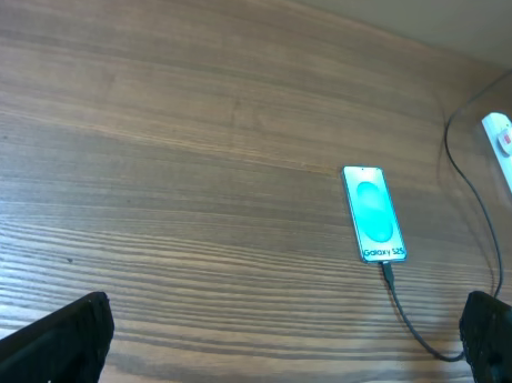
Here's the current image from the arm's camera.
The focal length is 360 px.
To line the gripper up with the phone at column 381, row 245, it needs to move 12 cm right.
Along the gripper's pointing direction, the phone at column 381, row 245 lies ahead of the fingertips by 33 cm.
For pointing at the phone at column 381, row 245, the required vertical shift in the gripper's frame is down.
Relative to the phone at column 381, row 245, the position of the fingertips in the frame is lower.
